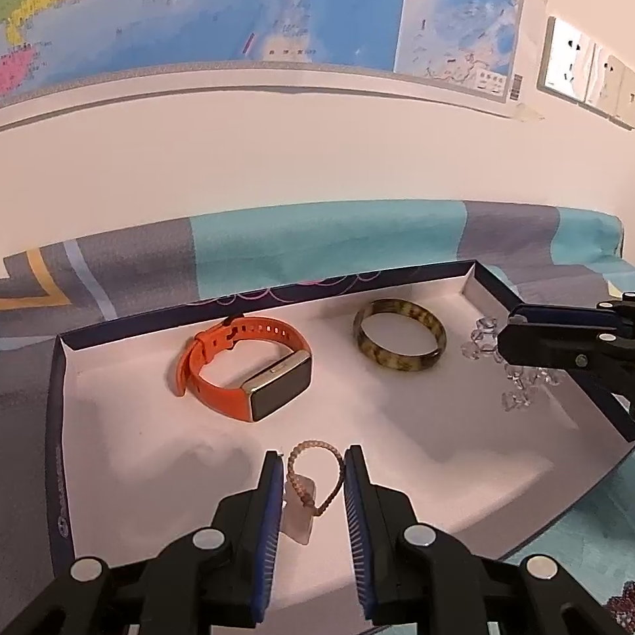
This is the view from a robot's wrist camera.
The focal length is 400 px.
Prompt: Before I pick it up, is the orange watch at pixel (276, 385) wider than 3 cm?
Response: Yes.

